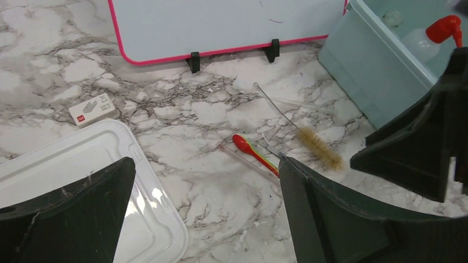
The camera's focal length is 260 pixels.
- which way from the gripper is the white lid at (152, 242) in the image, left or right?
- left
- To put the teal bin at (380, 74) where the white lid at (152, 242) is, should it go right or left in the photo?
- left
